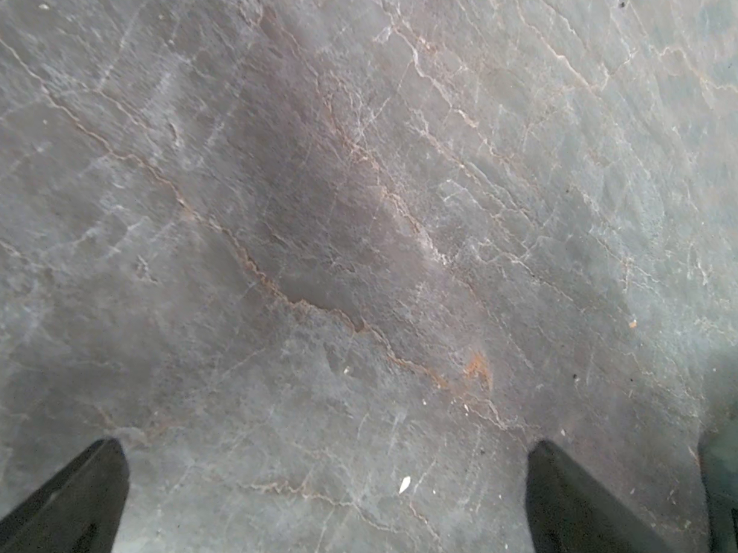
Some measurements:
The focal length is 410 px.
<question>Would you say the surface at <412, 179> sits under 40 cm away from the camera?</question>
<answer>yes</answer>
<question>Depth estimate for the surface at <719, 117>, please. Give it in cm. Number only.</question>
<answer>36.4</answer>
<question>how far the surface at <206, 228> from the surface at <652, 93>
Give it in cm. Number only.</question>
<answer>32.3</answer>
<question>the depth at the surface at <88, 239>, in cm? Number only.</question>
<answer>10.8</answer>
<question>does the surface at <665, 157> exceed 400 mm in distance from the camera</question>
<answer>no</answer>
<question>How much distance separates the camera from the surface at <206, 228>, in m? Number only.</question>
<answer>0.128</answer>
